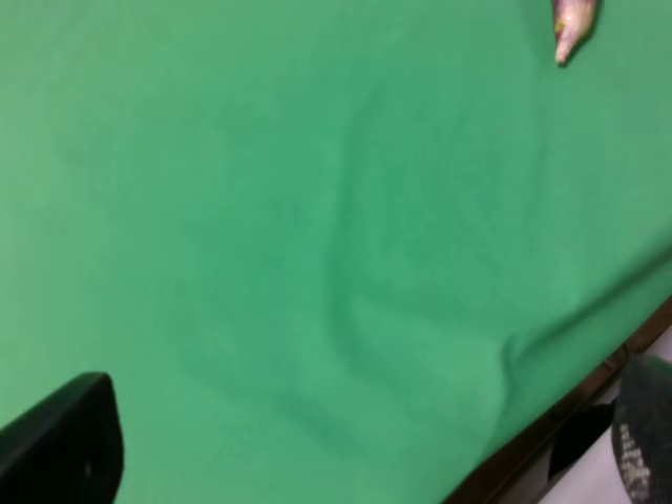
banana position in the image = Can't see any banana.
the spot at pixel <423, 462> or the spot at pixel <222, 151> farther away = spot at pixel <222, 151>
straight-line distance the spot at pixel <532, 164> to the spot at pixel <609, 75> (centimetres) = 8.4
